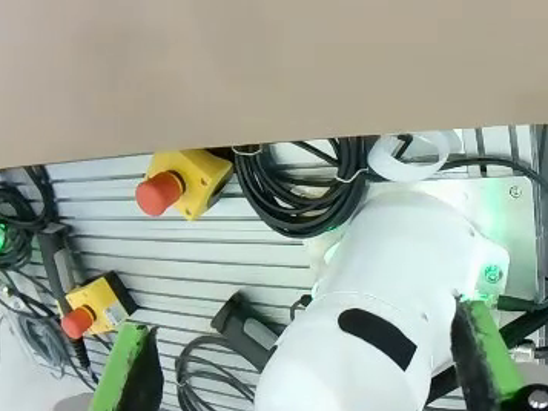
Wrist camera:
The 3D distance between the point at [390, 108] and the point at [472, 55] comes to 0.064 metres.
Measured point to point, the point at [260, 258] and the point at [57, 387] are 0.749 metres apart.
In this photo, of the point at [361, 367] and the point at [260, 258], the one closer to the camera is the point at [361, 367].
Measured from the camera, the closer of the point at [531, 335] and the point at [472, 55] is the point at [472, 55].
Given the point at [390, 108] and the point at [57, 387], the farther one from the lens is the point at [57, 387].
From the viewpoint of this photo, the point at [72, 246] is 0.836 metres away.
